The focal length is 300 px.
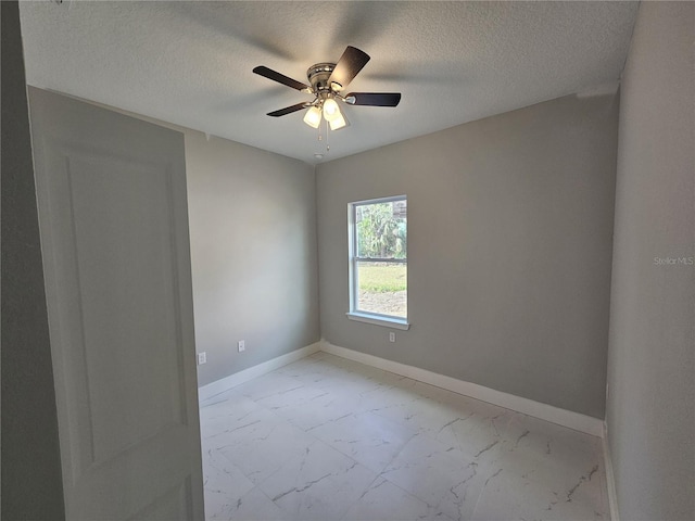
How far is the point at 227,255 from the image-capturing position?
3.04 m

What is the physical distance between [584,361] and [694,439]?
189cm

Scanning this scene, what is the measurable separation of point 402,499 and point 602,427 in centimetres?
161

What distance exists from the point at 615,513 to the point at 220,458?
7.53 feet

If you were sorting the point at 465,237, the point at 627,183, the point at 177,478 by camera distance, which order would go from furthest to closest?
1. the point at 465,237
2. the point at 627,183
3. the point at 177,478

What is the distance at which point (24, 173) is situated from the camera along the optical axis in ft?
1.22

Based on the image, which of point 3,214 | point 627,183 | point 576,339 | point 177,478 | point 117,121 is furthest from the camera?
point 576,339

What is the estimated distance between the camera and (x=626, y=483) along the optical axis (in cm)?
133

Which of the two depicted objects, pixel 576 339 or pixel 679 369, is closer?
pixel 679 369

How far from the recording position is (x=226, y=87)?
1993 mm

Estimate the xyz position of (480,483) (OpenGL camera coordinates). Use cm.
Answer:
(80, -134, -179)

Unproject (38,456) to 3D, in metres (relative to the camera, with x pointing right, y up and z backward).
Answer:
(-0.40, -0.26, -0.39)

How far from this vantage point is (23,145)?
37cm

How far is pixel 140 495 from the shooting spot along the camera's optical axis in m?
0.95

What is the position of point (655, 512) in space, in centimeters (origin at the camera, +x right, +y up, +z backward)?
(94, -77, -91)

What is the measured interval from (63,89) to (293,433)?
287cm

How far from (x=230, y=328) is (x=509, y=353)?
8.62ft

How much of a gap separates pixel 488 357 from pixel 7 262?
2969 mm

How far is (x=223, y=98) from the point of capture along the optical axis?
2.14 m

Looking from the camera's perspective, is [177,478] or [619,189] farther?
[619,189]

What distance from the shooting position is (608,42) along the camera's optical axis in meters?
1.58

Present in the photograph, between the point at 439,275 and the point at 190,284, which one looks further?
the point at 439,275

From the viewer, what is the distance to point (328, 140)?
304 centimetres
